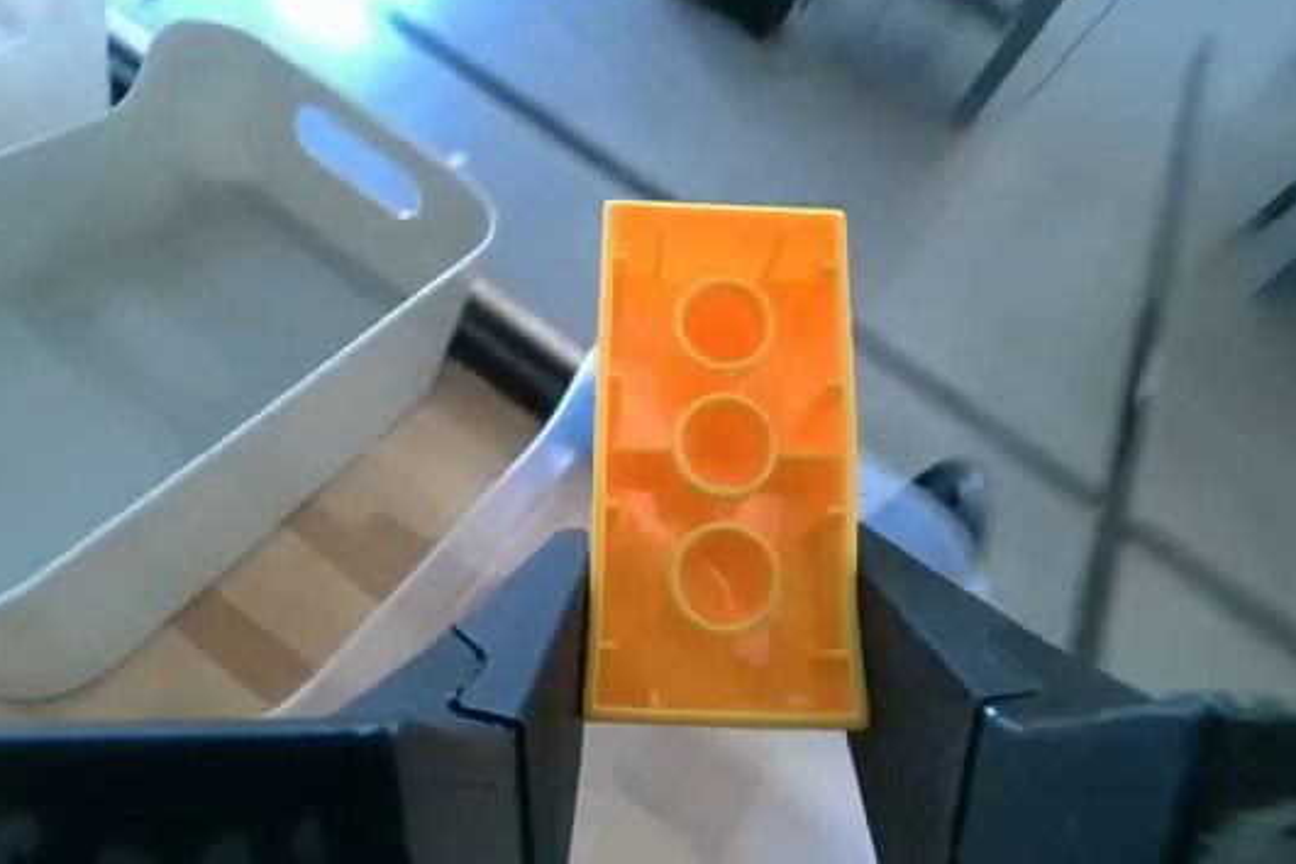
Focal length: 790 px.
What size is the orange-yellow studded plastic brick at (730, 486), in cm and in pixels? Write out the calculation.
Physical span ≈ 6.4 cm
Edge pixels: (725, 724), (736, 209)
Span in pixels = sqrt((736 - 725)^2 + (724 - 209)^2) = 515 px
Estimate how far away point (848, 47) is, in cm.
274.9
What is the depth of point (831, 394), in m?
0.098
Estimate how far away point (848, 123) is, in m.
2.439
